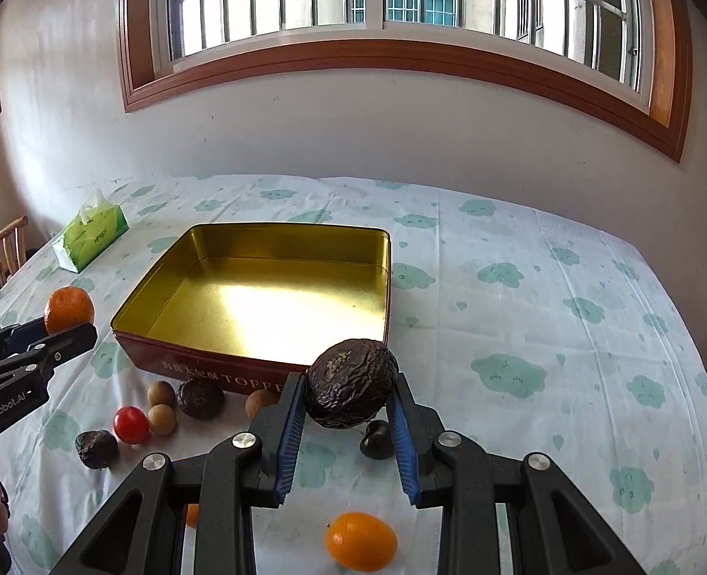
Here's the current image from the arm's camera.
depth to the point at (223, 134) (m) = 0.670
closer to viewer the point at (389, 157) vs the point at (303, 347) = point at (303, 347)
the point at (175, 173) vs the point at (554, 155) depth delta (m) = 0.272
